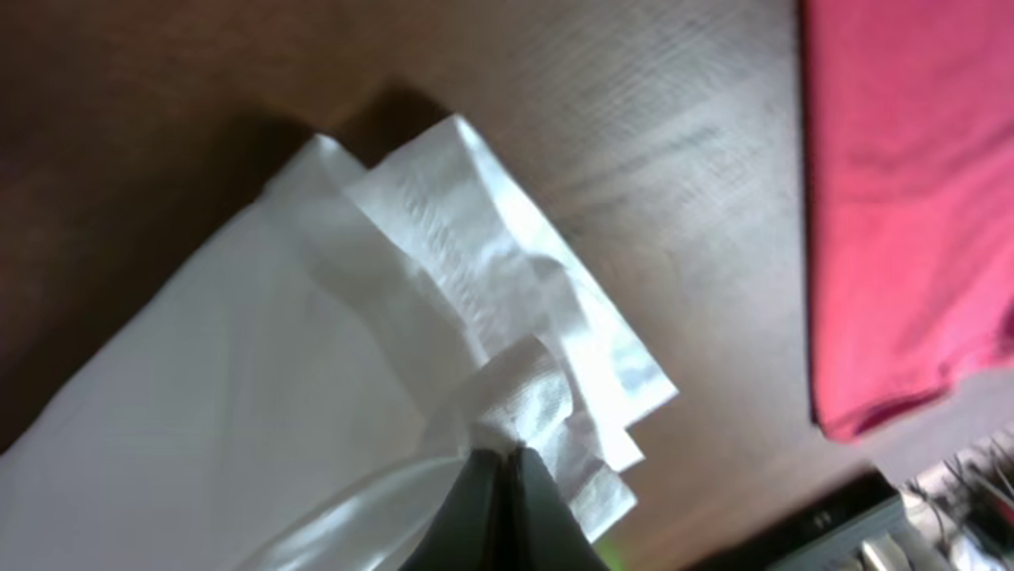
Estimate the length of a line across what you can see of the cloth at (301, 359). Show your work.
Physical size ~ 17.5 cm
Edge pixels: (59, 394), (618, 315)
Size in the image = sqrt((618 - 59)**2 + (394 - 315)**2) = 565 px
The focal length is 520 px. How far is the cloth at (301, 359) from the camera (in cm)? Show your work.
Distance = focal length * physical size / size in the image = 520 * 17.5 / 565 = 16.1 cm
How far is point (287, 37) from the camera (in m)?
0.111
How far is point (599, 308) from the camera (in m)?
0.181
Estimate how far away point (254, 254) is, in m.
0.137
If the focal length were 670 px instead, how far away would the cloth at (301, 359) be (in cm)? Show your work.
Distance = focal length * physical size / size in the image = 670 * 17.5 / 565 = 20.8 cm
